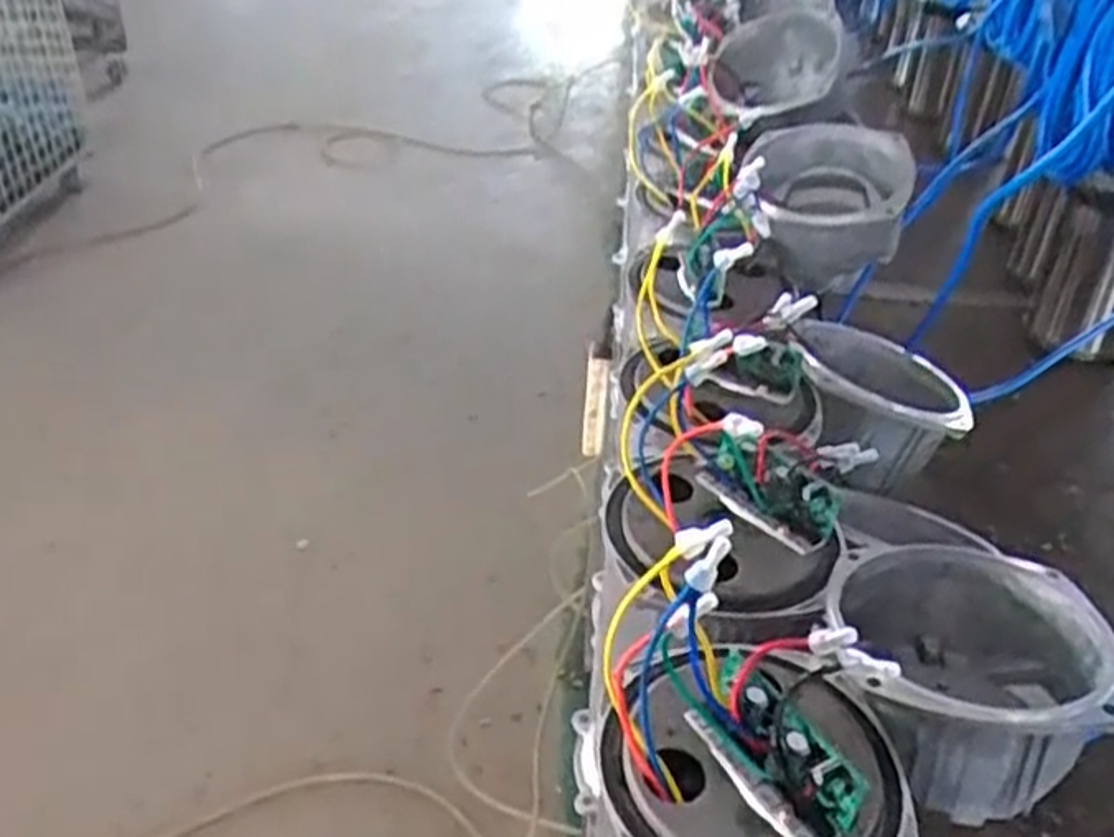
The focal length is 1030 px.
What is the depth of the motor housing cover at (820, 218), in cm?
83.8
